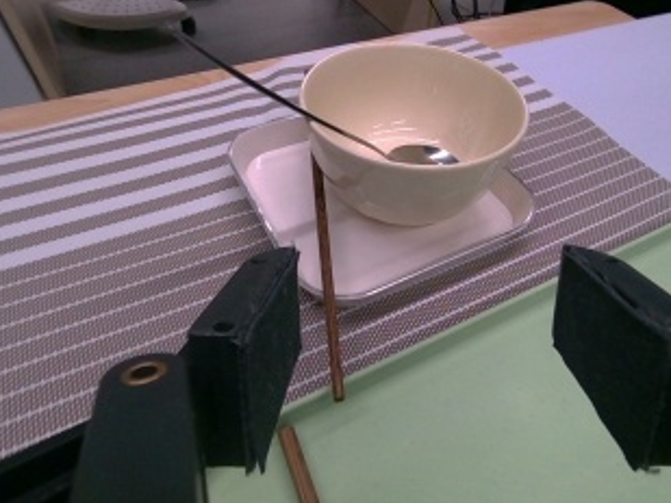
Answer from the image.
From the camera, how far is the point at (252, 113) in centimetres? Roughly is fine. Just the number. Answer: 35
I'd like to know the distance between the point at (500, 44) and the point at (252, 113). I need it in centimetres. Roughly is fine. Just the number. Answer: 26
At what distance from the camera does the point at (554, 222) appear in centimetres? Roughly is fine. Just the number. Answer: 28
